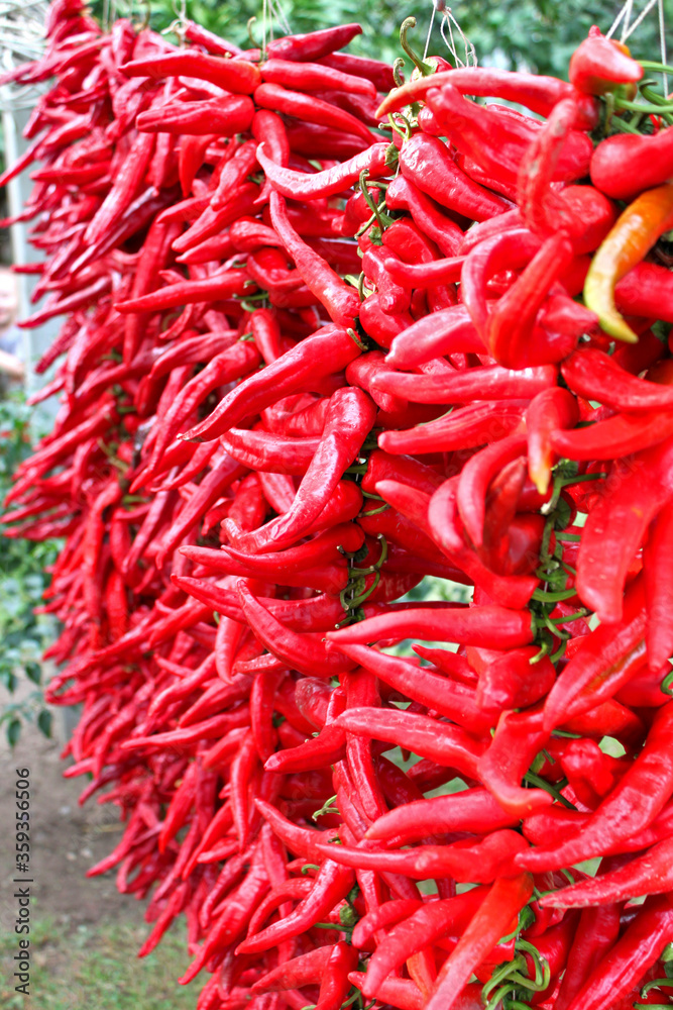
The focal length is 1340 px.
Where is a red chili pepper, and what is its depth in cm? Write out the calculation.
Location: (494, 87)
Endpoints: (394, 91), (593, 103)
Apparent size = sqrt((593 - 394)^2 + (103 - 91)^2) = 199 px
Actual size: about 11.5 cm
Depth = focal length * actual size / apparent size = 1340 * 11.5 / 199 = 77.4 cm
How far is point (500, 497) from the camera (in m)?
0.766
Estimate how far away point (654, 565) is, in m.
0.767
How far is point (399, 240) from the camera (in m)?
0.908
